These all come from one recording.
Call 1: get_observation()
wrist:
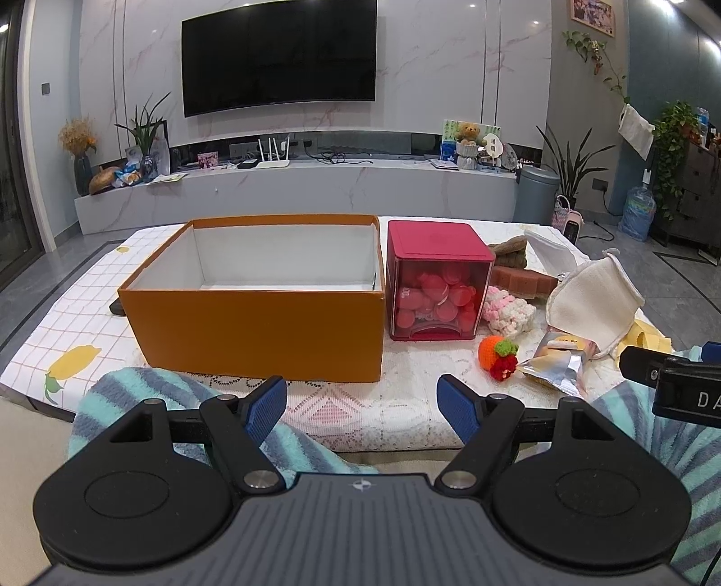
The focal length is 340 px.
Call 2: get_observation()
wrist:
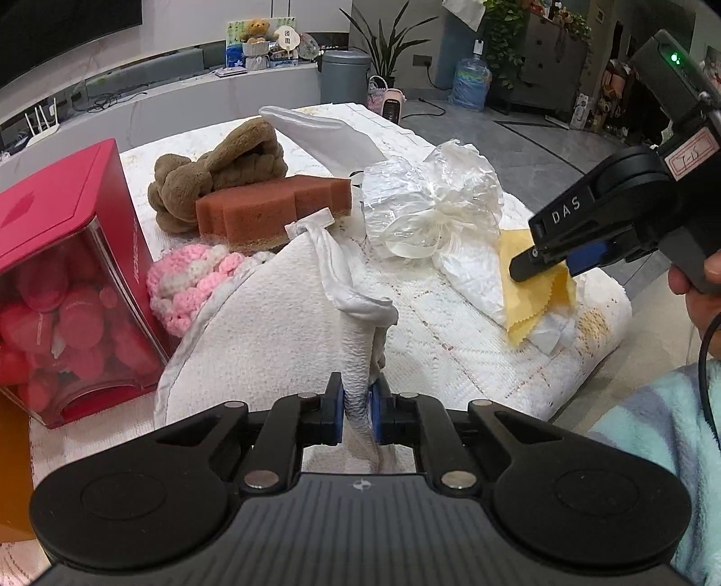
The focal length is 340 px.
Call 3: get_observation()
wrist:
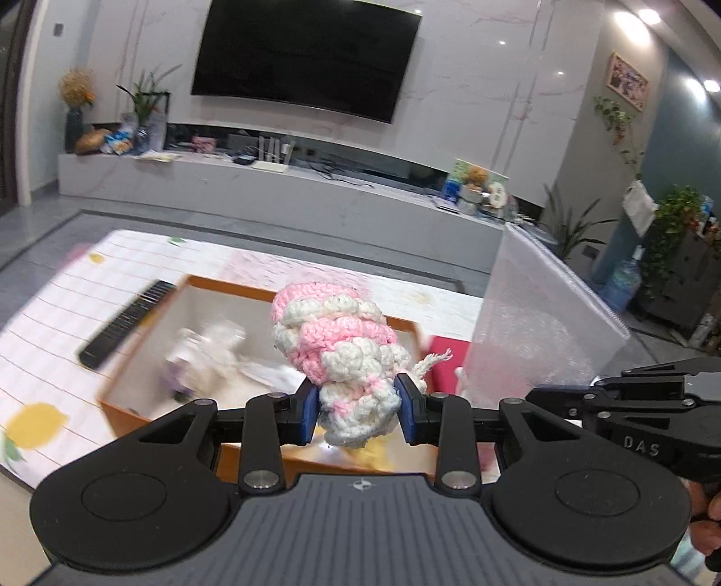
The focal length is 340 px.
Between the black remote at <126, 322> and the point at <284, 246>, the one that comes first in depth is the black remote at <126, 322>.
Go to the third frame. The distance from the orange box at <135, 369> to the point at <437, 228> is 6 ft.
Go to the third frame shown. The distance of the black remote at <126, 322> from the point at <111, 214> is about 6 ft.
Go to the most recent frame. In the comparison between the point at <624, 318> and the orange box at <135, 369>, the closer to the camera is the orange box at <135, 369>.
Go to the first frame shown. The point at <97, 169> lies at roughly 6 ft from the camera.
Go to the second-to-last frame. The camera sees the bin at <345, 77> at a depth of 4 ft.
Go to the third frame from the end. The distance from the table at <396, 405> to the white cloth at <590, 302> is 1 ft.
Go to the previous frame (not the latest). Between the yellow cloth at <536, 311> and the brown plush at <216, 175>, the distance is 1 ft.
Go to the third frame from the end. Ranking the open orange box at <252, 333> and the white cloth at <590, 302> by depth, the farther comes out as the white cloth.
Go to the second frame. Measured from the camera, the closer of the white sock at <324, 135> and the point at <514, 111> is the white sock at <324, 135>.
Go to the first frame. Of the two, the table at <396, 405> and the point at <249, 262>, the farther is the point at <249, 262>.
